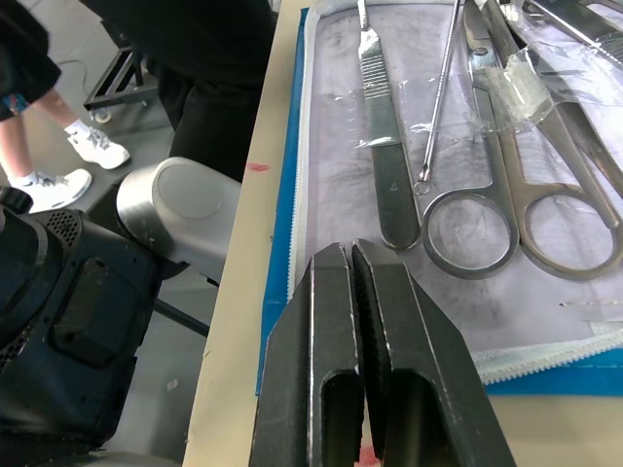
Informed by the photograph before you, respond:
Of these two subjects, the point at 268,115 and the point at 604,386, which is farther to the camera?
the point at 268,115

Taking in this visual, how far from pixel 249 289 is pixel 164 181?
0.712 ft

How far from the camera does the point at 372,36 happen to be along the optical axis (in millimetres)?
156

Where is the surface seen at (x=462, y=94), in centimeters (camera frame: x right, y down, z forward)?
(5.2, -4.7, 13.1)

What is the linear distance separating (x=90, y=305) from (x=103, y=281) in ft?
0.060

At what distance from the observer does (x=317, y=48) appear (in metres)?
0.158

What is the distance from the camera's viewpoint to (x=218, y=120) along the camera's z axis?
804 mm

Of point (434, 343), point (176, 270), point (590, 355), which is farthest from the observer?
point (176, 270)

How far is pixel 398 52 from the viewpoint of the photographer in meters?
0.148

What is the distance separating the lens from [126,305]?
0.765ft

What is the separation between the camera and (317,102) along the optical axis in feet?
0.460

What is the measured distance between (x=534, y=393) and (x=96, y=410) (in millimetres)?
218

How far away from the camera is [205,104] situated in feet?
2.732

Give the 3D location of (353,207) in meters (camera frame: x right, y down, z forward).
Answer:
(0.012, -0.007, 0.110)

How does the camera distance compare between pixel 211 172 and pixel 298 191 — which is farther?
pixel 211 172

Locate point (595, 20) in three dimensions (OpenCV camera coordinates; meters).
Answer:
(0.103, -0.077, 0.138)

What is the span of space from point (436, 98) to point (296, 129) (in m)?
0.050

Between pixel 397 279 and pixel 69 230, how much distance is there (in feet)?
0.736

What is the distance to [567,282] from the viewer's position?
93mm

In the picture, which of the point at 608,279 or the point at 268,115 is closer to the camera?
the point at 608,279

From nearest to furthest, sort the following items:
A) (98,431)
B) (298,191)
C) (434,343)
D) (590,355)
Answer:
(434,343) → (590,355) → (298,191) → (98,431)

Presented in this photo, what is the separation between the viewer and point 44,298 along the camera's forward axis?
19.4 cm
